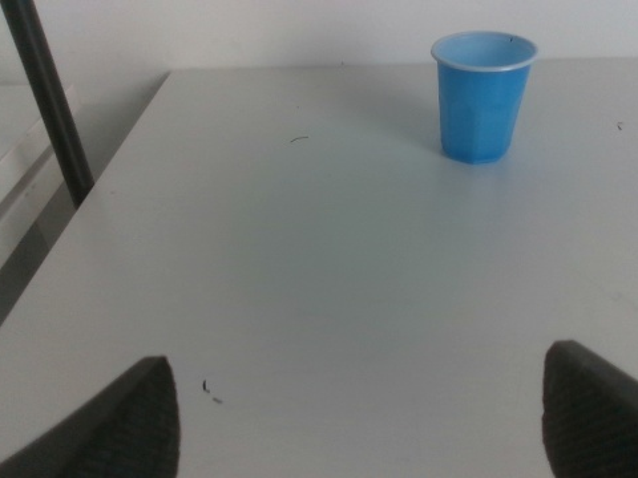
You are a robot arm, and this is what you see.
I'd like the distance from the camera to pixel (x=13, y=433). approximately 28.0 cm
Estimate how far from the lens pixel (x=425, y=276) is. approximately 34.6 cm
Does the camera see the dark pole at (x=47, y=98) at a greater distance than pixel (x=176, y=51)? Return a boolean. false
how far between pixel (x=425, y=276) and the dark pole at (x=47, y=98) approximately 28.3 cm
